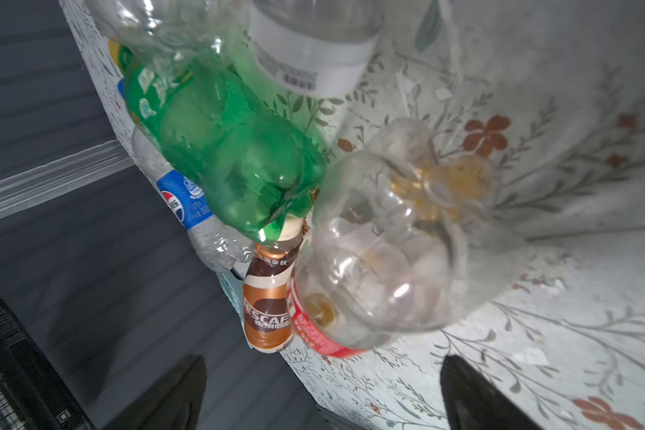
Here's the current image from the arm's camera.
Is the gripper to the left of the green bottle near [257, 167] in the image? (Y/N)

N

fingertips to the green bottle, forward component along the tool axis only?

1.8 inches from the fingertips.

